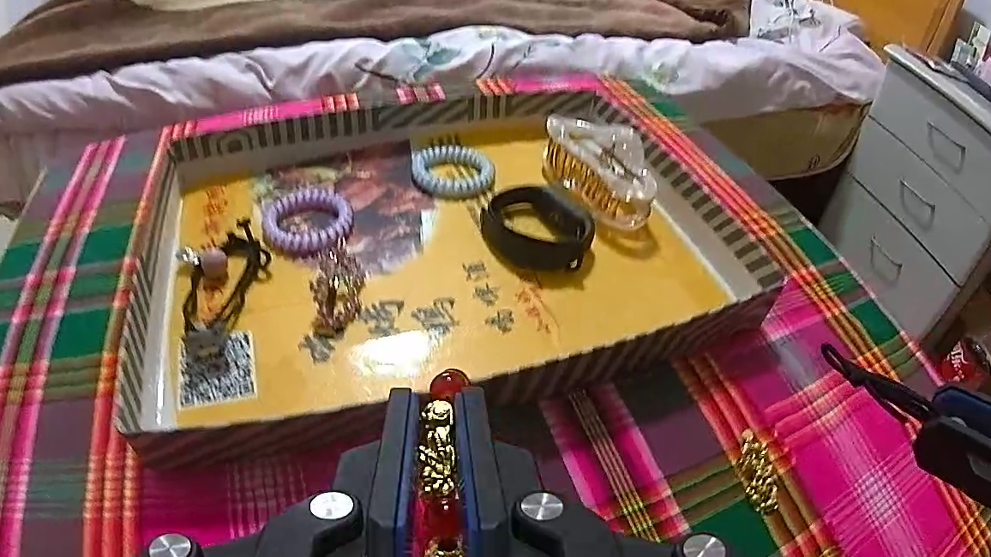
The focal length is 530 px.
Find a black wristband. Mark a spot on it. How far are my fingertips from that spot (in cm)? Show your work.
Where the fingertips would meet: at (439, 402), depth ≈ 13.1 cm
Black wristband: at (567, 217), depth ≈ 30.0 cm
Forward = object depth - fingertip depth = 30.0 - 13.1 = 16.9 cm
Right of the fingertips ≈ 7.4 cm
Down from the fingertips ≈ -6.2 cm
Total distance = √(forward² + right² + down²) = √(16.9² + 7.4² + (-6.2)²) = 19.5 cm
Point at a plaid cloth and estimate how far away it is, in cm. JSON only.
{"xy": [43, 503], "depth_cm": 16.8}
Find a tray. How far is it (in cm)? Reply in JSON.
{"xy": [652, 294], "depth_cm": 27.8}
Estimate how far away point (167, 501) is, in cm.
18.1
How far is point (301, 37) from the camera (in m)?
0.69
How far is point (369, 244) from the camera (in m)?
0.29
